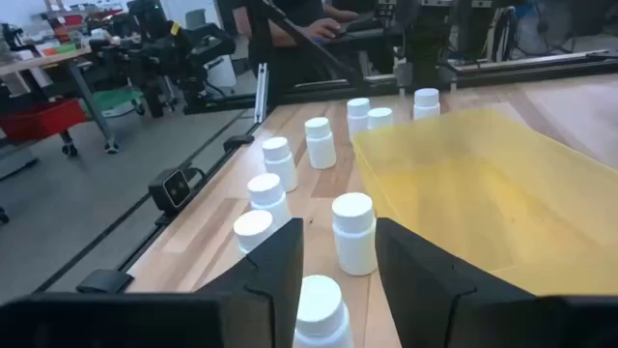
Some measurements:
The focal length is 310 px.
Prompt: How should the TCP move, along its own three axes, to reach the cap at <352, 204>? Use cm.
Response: right 2.6 centimeters, then down 6.4 centimeters, then forward 15.2 centimeters

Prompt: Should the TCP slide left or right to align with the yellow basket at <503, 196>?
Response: right

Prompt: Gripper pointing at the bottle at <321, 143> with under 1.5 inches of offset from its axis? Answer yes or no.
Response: no

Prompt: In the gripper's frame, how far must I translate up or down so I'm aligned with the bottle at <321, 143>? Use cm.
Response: down 6.2 centimeters

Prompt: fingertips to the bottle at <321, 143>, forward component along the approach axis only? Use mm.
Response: 350 millimeters

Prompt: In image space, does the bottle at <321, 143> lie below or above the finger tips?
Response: above

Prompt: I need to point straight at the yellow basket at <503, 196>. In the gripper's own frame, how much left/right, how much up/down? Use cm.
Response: right 20.7 centimeters, then down 9.0 centimeters

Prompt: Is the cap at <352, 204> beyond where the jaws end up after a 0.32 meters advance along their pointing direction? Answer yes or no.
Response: no

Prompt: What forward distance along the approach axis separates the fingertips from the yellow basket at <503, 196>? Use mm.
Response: 225 millimeters

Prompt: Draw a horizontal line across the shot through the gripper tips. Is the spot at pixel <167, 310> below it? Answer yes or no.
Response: yes

